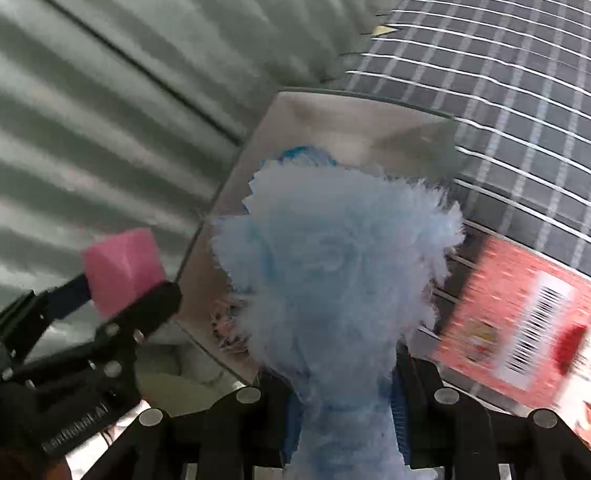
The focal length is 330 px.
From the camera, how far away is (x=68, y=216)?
641mm

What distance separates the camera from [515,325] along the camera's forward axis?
135mm

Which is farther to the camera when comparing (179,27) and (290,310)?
(179,27)

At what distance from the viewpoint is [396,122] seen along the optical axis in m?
0.29

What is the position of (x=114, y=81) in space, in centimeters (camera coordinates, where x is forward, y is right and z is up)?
(59.1, -42.1, 35.2)

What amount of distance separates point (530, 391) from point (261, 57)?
38.37 inches

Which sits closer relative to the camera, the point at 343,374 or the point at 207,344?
the point at 343,374

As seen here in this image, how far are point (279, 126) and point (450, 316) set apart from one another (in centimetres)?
27.8

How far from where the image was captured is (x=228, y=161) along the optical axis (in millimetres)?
956

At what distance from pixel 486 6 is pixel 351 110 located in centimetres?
32.4

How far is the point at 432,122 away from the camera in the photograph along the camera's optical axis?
0.845 feet

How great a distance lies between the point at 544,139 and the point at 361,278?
1.083 ft

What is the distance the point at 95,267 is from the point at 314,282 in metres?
0.15

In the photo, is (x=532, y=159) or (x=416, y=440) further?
(x=532, y=159)

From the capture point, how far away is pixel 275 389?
8.5cm

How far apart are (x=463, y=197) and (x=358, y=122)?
0.452ft

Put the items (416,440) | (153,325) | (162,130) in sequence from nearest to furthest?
1. (416,440)
2. (153,325)
3. (162,130)

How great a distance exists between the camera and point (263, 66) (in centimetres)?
86.3

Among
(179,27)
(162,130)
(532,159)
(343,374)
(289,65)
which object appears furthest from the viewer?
(289,65)

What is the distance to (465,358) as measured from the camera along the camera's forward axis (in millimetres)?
145

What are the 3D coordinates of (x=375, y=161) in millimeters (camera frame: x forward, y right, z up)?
(361, 91, 92)

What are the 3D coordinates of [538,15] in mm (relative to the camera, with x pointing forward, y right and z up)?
(296, 341, 349)

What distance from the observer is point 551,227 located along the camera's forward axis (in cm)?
25.0
